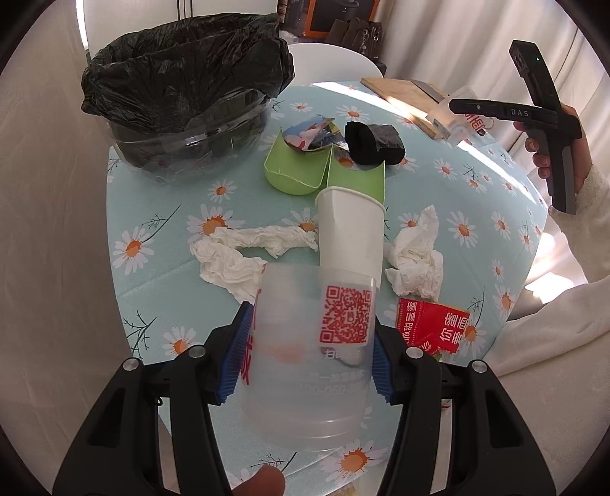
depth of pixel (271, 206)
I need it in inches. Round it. I'd say 11 in.
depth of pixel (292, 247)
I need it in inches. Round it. I'd say 10 in.
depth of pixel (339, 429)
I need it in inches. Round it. I'd say 3 in.
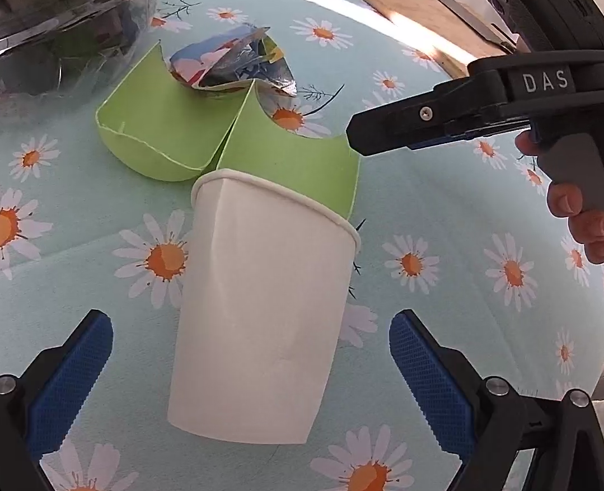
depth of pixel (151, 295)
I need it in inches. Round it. I'd say 6 in.
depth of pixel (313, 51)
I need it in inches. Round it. I'd say 11 in.
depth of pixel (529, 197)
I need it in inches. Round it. I'd say 11 in.
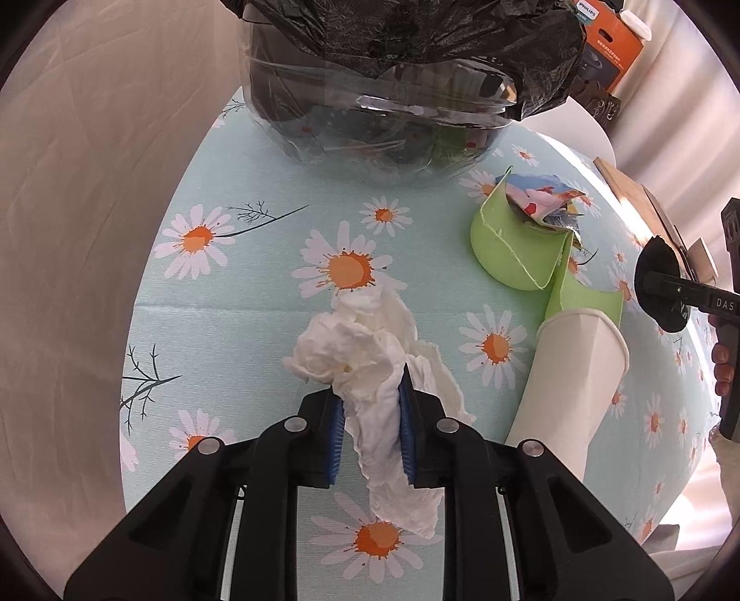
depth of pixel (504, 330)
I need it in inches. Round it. I'd say 7 in.
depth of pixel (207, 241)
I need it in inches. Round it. I'd say 6 in.
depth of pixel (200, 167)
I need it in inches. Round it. I'd say 7 in.
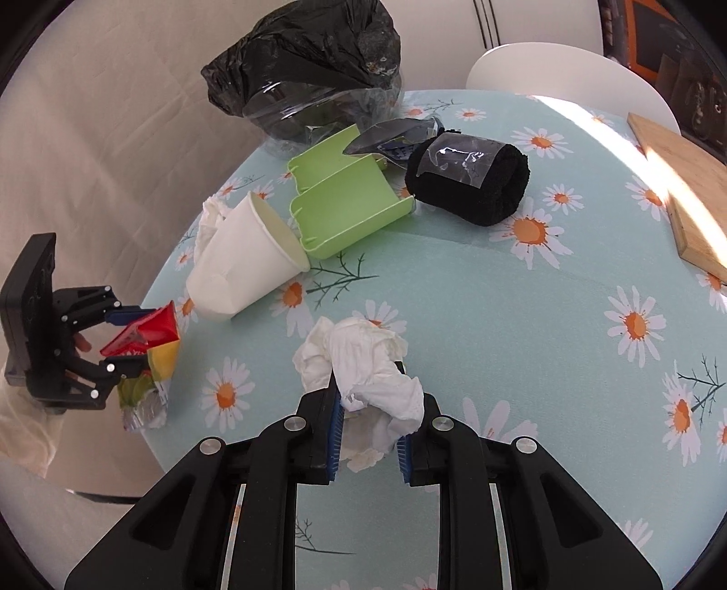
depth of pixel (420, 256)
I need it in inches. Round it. I'd say 8 in.
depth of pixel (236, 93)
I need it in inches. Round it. I'd say 9 in.
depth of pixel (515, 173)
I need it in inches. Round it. I'd say 6 in.
